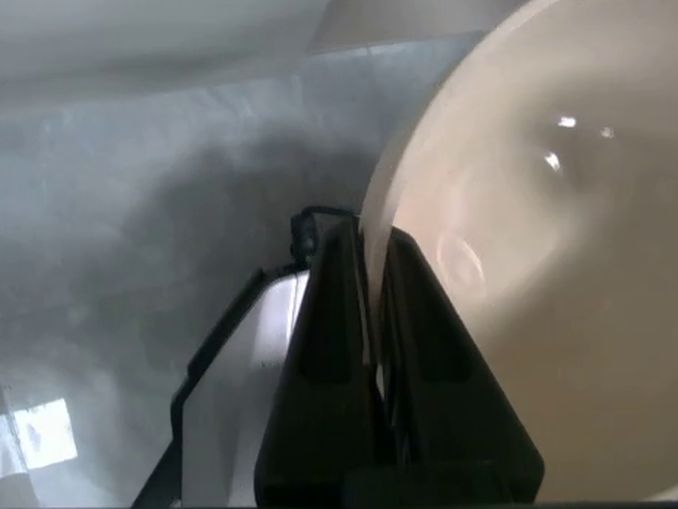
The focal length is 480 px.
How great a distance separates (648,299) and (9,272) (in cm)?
65.9

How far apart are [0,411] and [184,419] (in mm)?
327

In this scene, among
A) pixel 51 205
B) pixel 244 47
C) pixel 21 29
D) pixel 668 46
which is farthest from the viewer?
pixel 51 205

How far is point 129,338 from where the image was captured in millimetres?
626

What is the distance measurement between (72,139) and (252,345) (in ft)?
1.173

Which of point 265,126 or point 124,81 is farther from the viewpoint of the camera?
point 265,126

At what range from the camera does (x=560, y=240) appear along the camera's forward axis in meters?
0.173

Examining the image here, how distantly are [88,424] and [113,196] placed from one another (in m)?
0.314

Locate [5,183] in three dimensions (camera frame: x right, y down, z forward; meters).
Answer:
(-0.399, -0.085, 0.558)

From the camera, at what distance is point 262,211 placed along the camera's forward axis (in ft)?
2.100

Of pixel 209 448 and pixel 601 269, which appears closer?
pixel 601 269

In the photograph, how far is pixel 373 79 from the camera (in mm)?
645

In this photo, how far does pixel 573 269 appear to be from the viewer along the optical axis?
0.171 meters

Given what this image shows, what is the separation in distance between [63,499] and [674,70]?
0.814 m

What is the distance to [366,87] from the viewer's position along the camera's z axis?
25.41 inches

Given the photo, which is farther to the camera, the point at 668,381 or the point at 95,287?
the point at 95,287

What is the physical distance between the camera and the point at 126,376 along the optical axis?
2.083 ft

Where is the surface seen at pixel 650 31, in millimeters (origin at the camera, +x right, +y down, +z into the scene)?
(86, -61, 132)

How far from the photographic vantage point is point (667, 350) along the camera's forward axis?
15.3 centimetres

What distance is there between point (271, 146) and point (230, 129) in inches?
2.22

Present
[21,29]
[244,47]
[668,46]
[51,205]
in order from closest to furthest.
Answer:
[668,46] < [21,29] < [244,47] < [51,205]

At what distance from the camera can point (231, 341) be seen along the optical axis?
0.423 m

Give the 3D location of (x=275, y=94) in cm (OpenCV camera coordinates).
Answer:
(-8.3, -20.7, 61.8)
